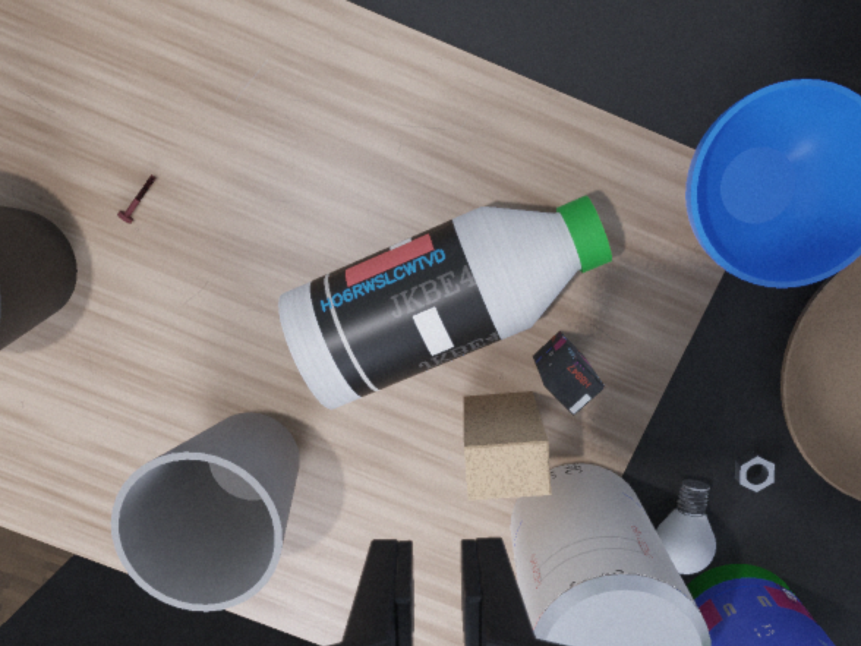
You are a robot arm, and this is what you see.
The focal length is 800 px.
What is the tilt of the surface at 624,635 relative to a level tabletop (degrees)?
0
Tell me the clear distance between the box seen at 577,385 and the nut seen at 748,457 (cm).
9.3
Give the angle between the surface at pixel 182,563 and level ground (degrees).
83
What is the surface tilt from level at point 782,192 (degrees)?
0
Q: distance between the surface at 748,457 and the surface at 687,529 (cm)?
4.8
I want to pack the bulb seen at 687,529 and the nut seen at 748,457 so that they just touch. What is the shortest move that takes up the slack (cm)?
1.7
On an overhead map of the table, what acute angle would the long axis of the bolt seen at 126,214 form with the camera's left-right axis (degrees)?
51
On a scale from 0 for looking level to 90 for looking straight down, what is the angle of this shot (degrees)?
80
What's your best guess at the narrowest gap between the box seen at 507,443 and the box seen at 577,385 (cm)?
1.2
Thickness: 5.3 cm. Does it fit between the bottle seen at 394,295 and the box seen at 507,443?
Nope.
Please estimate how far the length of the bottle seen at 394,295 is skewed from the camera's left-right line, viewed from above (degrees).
23
